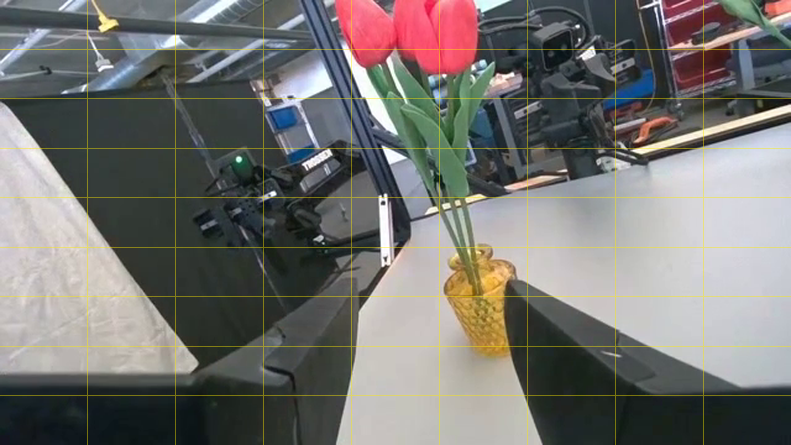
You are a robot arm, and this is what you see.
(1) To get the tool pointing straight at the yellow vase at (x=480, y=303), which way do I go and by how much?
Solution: Right: 0.064m; down: 0.138m
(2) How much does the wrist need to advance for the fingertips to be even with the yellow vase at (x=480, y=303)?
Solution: 0.217m
